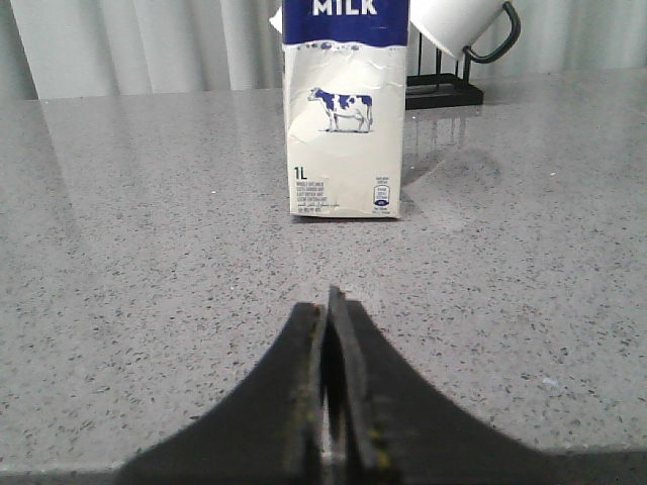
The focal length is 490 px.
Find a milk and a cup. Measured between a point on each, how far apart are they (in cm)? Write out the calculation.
Milk: at (345, 45), depth: about 28.5 cm
Cup: at (452, 24), depth: about 52.6 cm
Gap across the image: about 16.3 cm
Depth gap = 52.6 - 28.5 = 24.1 cm
Total distance = sqrt(gap across the image^2 + depth gap^2) = sqrt(16.3^2 + 24.1^2) = 29.1 cm
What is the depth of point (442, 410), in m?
0.071
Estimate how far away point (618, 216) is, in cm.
32.3
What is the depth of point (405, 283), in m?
0.267
